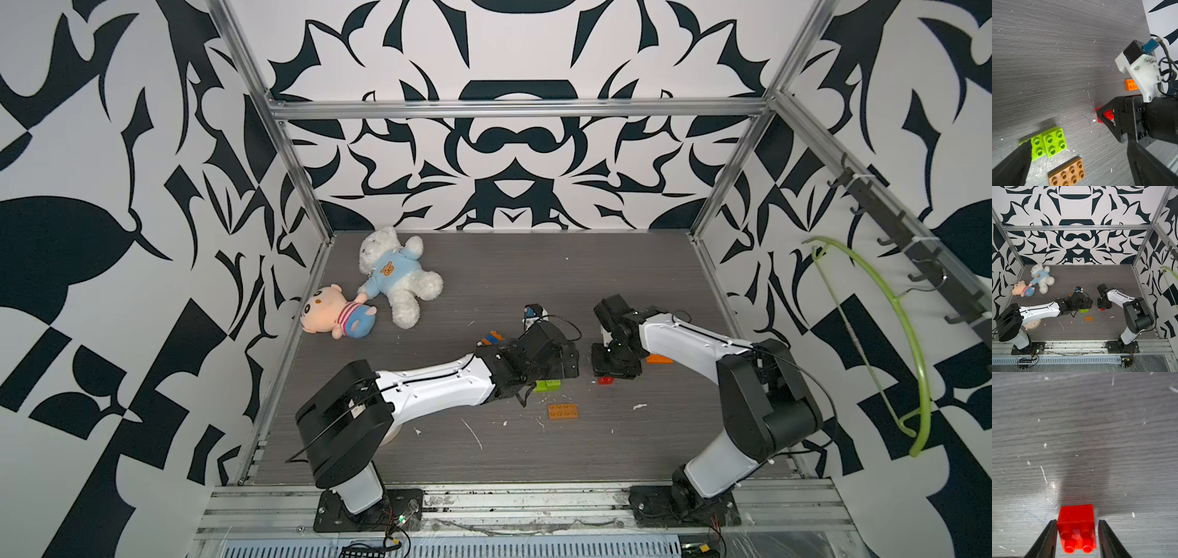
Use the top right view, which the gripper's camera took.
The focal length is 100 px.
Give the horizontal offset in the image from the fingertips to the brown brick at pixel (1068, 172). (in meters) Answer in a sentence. The sideways correction needed to align the end effector with the brown brick at pixel (1068, 172) is 0.016m left.
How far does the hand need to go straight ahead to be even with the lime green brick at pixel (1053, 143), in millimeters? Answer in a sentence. Depth-wise, along the approach, the lime green brick at pixel (1053, 143) lies in front of the fingers by 45mm.
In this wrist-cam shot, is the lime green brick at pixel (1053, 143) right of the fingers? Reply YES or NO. NO
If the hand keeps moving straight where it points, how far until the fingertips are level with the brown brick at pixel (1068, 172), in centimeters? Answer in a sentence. The fingertips would draw level with the brown brick at pixel (1068, 172) after a forward move of 3.9cm.
